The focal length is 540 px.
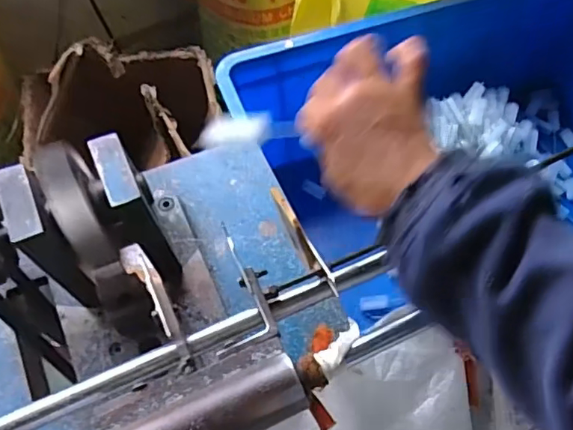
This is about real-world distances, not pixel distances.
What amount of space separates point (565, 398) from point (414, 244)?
0.109 m

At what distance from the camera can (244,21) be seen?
1135mm

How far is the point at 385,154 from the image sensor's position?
0.308 metres

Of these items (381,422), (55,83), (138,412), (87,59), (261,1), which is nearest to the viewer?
(138,412)

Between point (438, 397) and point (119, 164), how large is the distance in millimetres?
288

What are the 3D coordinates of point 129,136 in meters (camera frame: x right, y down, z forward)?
(-0.272, -0.134, 1.025)

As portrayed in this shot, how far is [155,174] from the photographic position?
0.555m

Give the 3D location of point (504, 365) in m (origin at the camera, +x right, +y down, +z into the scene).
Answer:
(0.120, 0.083, 0.275)

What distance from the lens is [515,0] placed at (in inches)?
30.95

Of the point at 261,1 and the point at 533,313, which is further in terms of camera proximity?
the point at 261,1

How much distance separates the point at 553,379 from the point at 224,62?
58.9cm

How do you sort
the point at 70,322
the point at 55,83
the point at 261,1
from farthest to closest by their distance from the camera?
the point at 261,1
the point at 55,83
the point at 70,322

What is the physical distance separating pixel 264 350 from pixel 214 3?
944 millimetres

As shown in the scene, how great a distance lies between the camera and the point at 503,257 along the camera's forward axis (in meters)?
0.258

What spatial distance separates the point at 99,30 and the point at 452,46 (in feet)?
2.484

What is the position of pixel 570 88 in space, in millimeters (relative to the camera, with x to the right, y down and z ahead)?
(475, -213, 860)

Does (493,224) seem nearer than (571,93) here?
Yes

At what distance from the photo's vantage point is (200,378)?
0.340m

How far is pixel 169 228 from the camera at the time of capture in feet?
1.652

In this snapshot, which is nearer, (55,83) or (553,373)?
(553,373)

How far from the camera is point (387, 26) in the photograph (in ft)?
2.585

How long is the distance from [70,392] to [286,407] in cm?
13.8

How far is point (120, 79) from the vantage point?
99.6 cm
